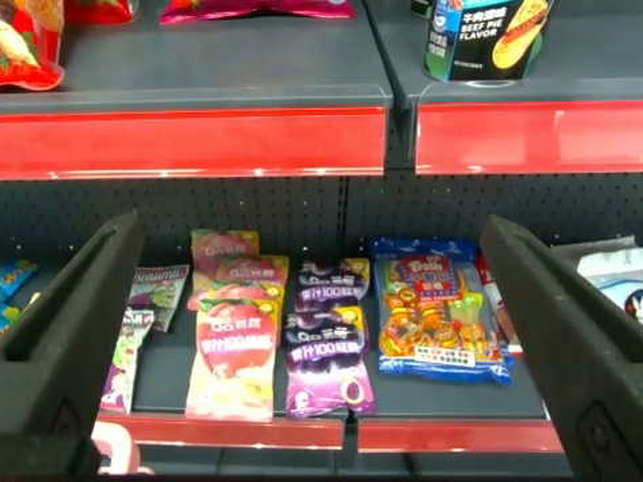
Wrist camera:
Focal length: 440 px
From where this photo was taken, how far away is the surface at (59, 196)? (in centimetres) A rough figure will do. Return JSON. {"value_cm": 65}
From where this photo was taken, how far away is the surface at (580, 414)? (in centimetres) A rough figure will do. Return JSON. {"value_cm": 9}
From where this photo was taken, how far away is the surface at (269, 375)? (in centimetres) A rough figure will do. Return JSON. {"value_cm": 56}
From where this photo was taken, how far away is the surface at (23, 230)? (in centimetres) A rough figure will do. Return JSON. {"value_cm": 69}
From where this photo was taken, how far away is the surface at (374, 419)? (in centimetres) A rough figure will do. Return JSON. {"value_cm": 53}
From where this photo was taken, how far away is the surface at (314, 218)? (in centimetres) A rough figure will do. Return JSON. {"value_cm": 70}
